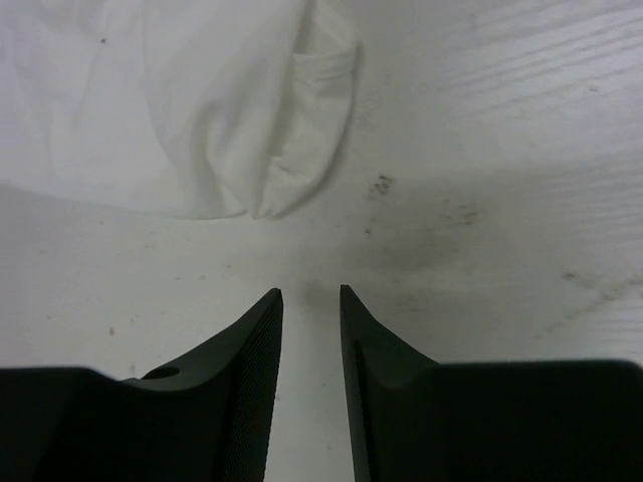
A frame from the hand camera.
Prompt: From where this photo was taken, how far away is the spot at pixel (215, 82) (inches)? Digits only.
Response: 7

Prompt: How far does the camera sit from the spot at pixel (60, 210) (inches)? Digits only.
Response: 10

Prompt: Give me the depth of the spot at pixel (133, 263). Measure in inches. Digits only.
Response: 9

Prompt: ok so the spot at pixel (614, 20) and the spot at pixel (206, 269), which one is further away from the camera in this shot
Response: spot at pixel (206, 269)

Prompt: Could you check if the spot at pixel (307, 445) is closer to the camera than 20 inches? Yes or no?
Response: yes

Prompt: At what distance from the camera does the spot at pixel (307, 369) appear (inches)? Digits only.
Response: 7

